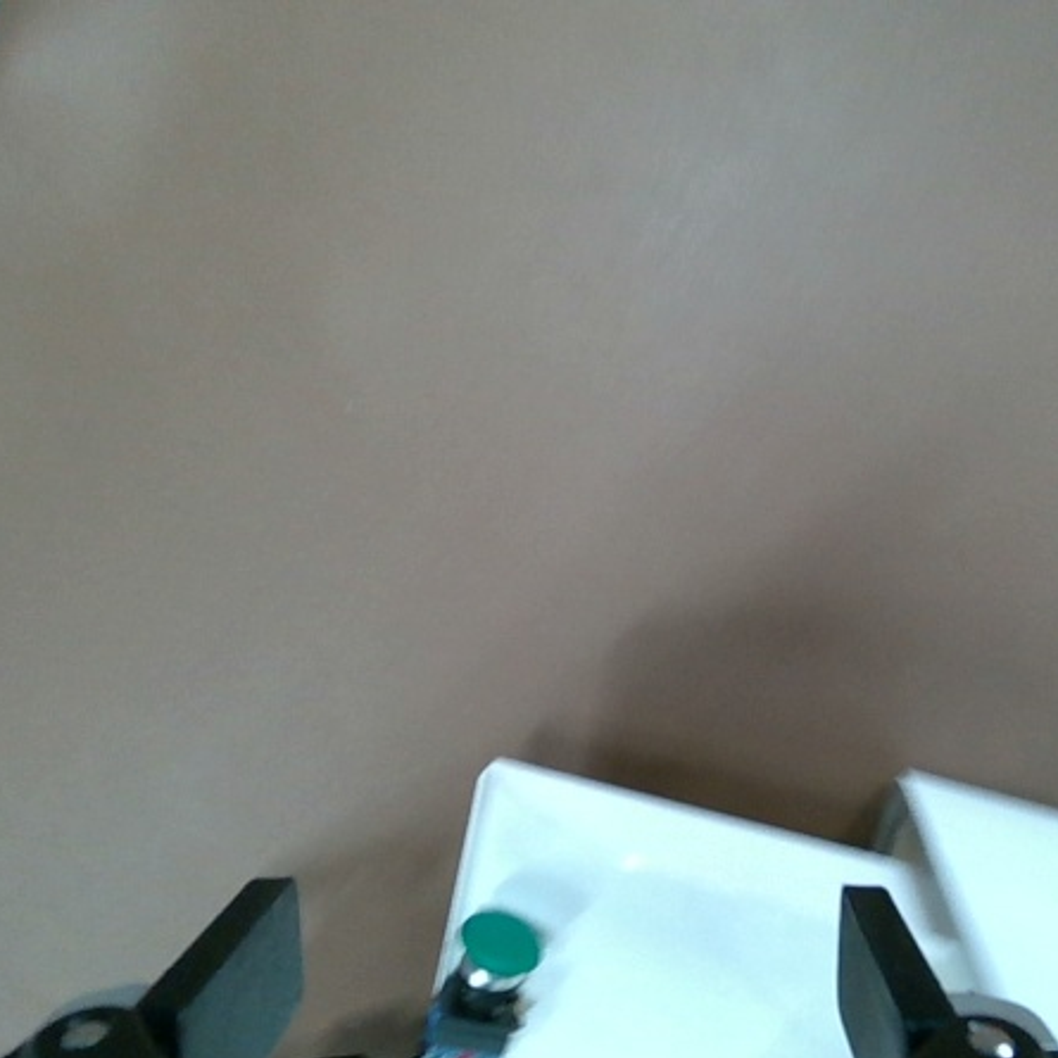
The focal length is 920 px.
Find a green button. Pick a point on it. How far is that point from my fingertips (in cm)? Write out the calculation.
Where the fingertips would meet: at (578, 909), depth ≈ 16.4 cm
Green button: at (502, 945), depth ≈ 39.7 cm
Forward = object depth - fingertip depth = 39.7 - 16.4 = 23.3 cm
Right of the fingertips ≈ -4.8 cm
Down from the fingertips ≈ 10.1 cm
Straight-line distance = √(forward² + right² + down²) = √(23.3² + (-4.8)² + 10.1²) = 25.8 cm
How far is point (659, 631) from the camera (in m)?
0.467
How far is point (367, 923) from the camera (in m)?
0.526
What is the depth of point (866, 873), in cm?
41.4
